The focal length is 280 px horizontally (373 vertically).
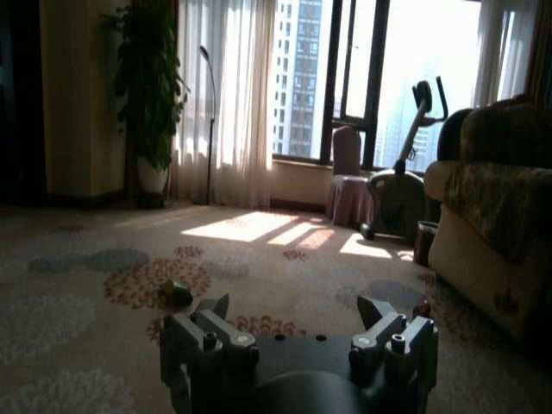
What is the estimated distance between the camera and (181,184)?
3.744 meters

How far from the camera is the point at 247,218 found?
3195mm

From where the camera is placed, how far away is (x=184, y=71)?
357.2 cm

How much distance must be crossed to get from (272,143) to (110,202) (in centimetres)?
198.4

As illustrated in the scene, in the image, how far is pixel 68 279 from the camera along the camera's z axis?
5.048 ft

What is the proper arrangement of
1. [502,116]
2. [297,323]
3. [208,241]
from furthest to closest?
[208,241]
[502,116]
[297,323]

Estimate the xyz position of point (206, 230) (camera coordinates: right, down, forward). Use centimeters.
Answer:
(-66.6, 13.8, 257.5)

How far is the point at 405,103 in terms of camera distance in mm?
3832

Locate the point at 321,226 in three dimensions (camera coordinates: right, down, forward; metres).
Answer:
(0.481, 0.135, 3.211)

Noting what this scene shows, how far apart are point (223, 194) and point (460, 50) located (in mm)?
3476

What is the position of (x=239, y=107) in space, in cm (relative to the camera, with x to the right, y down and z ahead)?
(-51.6, -100.3, 363.2)

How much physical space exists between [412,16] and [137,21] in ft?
11.003

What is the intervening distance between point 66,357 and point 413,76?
4157 millimetres

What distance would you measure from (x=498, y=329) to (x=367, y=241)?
55.00 inches

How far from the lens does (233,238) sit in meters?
2.481

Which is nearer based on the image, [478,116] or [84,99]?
[478,116]

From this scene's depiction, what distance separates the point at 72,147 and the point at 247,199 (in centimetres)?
191.9

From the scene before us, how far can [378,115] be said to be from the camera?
3847mm

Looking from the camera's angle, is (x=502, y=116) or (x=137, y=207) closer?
(x=502, y=116)

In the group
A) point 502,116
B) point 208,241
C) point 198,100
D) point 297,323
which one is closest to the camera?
point 297,323

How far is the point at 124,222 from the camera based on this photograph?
257.4cm

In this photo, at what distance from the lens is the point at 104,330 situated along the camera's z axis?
46.58 inches
